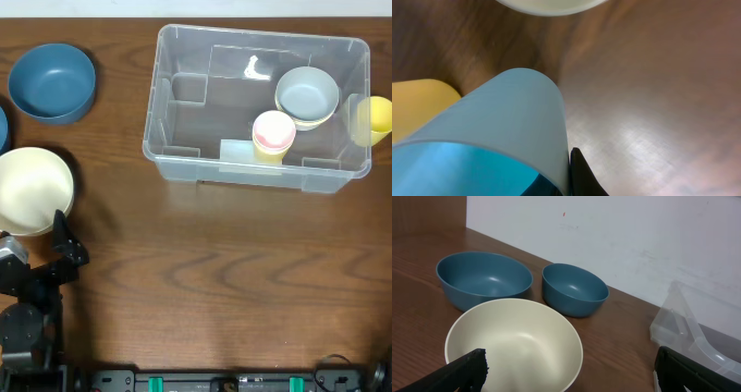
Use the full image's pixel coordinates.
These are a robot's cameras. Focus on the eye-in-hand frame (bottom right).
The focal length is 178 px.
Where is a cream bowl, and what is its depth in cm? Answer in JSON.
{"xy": [514, 338], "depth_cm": 29.4}
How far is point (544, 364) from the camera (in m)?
0.27
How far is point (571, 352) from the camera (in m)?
0.26
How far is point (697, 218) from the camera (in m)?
0.46
